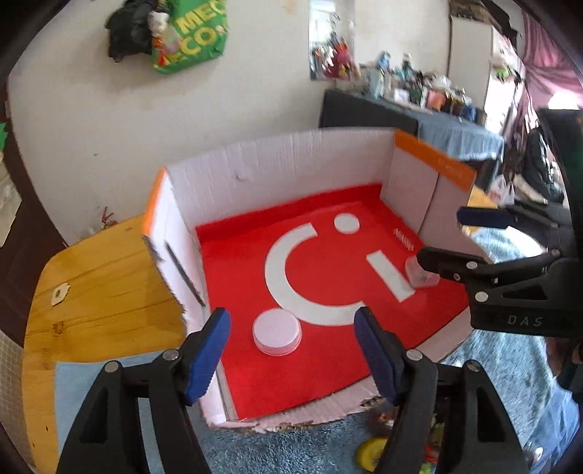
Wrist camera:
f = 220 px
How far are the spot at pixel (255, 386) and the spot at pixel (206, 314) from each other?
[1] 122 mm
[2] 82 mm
2
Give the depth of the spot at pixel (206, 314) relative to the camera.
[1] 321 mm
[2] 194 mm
2
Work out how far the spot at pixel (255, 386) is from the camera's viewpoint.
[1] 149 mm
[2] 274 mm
1
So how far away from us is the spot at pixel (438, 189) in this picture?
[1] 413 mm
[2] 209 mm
2
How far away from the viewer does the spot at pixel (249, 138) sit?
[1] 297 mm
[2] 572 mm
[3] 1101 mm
3
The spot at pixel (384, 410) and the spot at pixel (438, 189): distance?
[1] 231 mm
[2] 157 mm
1
